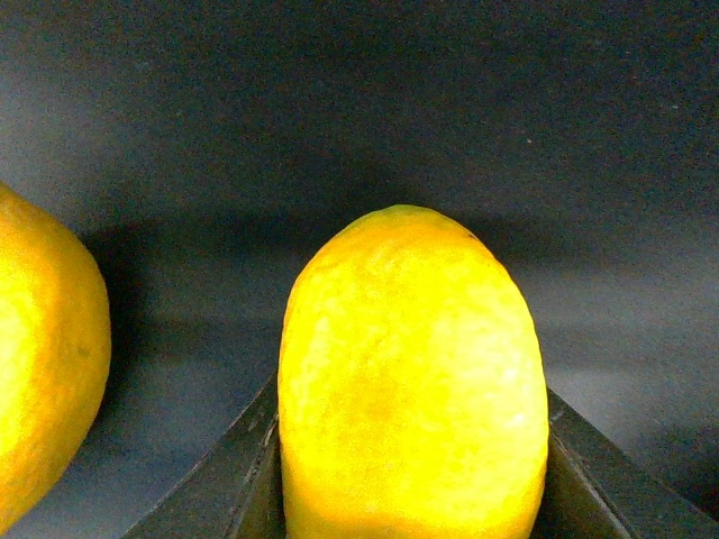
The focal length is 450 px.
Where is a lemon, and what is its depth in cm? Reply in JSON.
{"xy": [412, 387], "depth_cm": 6.5}
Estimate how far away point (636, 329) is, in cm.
12.2
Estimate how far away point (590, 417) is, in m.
0.12
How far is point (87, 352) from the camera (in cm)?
9.9
